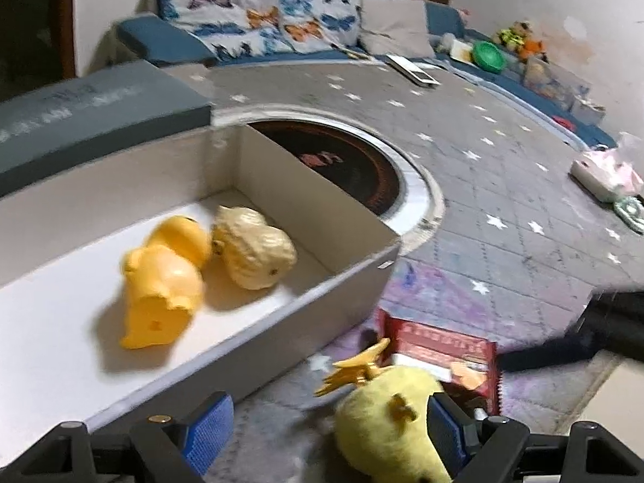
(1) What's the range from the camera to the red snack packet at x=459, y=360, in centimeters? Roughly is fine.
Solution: about 24 centimeters
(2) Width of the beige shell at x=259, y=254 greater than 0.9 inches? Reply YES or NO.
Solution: YES
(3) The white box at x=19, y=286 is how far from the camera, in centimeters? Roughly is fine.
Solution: about 24 centimeters
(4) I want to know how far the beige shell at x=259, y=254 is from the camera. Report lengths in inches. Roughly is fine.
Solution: about 10 inches
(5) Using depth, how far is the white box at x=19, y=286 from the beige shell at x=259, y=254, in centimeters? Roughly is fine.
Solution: about 19 centimeters
